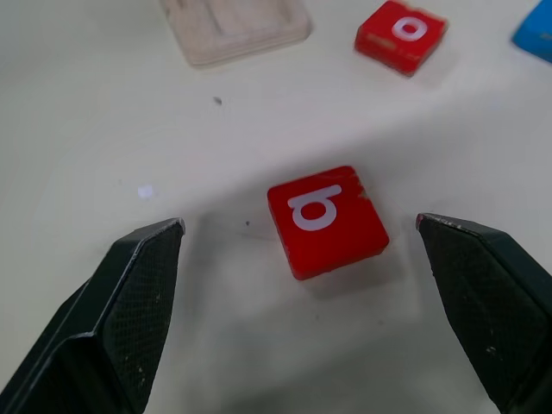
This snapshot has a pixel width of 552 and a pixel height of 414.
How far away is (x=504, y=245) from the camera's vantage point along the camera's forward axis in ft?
0.232

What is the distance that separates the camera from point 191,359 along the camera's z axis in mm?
95

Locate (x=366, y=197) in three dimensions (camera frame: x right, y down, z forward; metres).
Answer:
(0.031, -0.003, 0.110)

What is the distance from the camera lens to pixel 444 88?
0.464ft

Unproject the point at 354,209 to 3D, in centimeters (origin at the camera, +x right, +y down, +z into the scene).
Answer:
(2.6, 0.1, 10.8)

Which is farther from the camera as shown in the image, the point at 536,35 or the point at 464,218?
the point at 536,35

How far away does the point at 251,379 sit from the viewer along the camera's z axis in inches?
3.68

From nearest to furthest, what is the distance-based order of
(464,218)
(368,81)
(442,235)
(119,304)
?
(119,304) → (442,235) → (464,218) → (368,81)

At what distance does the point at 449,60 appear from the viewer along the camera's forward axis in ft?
0.486

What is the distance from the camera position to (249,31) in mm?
155

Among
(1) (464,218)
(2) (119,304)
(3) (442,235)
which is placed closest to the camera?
(2) (119,304)

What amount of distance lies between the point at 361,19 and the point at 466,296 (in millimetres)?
140

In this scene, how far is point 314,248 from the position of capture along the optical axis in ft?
0.336

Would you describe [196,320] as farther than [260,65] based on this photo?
No

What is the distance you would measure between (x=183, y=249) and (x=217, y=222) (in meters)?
0.014

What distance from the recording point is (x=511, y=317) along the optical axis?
0.209ft

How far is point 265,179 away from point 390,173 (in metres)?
0.045

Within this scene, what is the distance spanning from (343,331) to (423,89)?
10.4cm

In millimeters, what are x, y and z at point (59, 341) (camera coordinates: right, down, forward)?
(-34, 22, 54)

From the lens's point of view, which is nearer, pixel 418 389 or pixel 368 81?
pixel 418 389

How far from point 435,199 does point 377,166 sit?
2.3cm

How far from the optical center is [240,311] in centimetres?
10.2

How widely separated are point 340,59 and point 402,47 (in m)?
0.026
